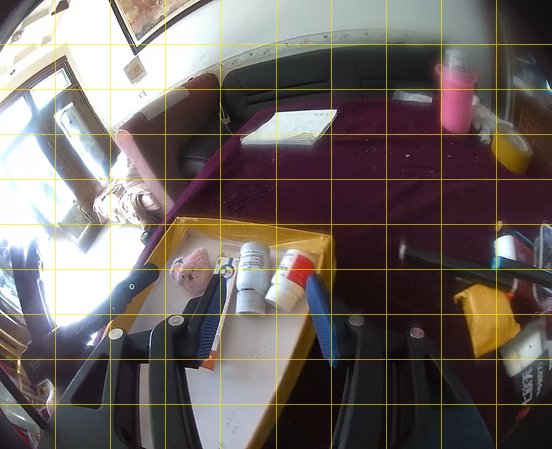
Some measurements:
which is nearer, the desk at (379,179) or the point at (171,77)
The desk at (379,179) is nearer the lens.
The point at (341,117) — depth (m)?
0.427 m.
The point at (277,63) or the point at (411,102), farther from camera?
The point at (277,63) is the more distant one.
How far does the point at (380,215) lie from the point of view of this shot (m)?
The camera is 0.233 m from the point at (380,215).
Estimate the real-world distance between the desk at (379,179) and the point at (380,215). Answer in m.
Best guess: 0.070 m.
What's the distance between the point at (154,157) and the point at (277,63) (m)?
Straight line: 1.010 m.
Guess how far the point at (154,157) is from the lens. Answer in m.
Around 1.093 m.
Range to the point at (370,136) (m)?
0.345 m, roughly.
